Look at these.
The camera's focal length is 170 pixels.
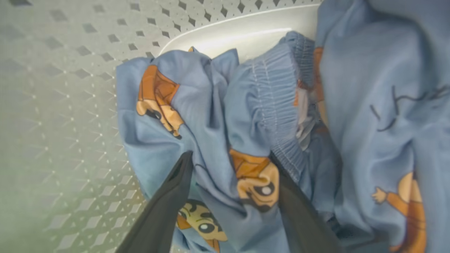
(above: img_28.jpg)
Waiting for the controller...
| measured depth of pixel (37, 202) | 4.8 inches |
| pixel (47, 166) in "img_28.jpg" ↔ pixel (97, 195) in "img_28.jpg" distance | 1.6 inches |
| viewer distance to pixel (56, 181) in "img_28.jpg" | 5.0 inches |
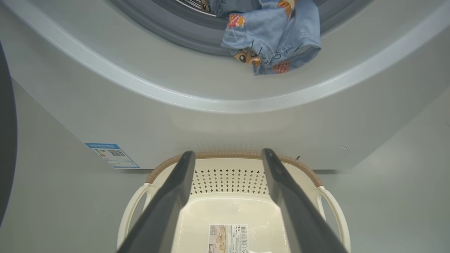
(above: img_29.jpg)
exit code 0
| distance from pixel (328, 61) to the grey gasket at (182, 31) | 7.0 inches |
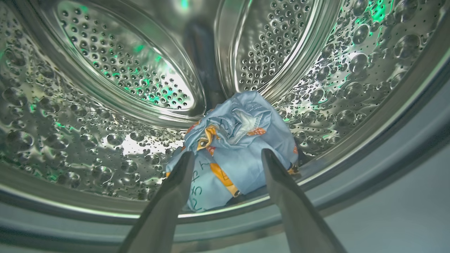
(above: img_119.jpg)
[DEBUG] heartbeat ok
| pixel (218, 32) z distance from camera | 11.4 inches |
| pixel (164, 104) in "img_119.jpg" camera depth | 15.2 inches |
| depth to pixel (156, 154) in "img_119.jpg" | 12.6 inches |
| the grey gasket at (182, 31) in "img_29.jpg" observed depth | 7.9 inches |
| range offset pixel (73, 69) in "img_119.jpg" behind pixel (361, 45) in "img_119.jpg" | 2.9 inches |
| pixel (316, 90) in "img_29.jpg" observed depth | 9.6 inches |
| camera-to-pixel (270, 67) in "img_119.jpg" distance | 13.9 inches |
